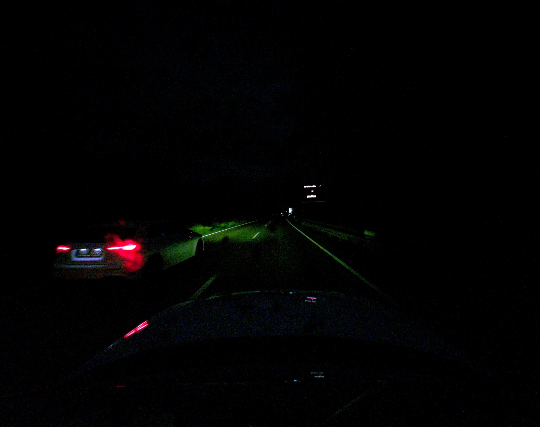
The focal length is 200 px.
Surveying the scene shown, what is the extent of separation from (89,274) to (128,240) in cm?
94

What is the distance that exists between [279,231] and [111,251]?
48.4ft

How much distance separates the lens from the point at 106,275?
3.24 m

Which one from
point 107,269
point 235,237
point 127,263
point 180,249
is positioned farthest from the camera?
point 235,237

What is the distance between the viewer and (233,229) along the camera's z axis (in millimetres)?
20856

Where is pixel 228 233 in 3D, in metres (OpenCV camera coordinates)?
(-3.59, 1.65, 15.92)

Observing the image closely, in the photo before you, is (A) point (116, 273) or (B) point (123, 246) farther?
(B) point (123, 246)

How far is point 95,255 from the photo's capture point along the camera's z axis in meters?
3.19

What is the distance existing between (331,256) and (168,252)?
5068 millimetres

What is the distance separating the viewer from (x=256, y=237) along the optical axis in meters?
13.1

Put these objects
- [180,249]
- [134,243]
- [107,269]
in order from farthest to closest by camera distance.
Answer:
[180,249] → [134,243] → [107,269]

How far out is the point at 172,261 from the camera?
213 inches

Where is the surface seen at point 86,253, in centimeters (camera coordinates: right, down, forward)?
(-292, 64, 315)

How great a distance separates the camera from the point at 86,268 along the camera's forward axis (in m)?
3.06

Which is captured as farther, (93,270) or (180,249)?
(180,249)

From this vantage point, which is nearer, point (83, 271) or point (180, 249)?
point (83, 271)

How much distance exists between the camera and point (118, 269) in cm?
348

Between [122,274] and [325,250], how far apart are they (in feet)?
21.6

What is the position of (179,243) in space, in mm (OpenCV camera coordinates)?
(-2659, 880, 5717)

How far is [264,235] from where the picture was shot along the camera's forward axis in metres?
14.7

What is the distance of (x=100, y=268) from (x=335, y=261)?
568cm

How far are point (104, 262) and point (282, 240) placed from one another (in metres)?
9.01

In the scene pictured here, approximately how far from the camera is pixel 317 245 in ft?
31.7
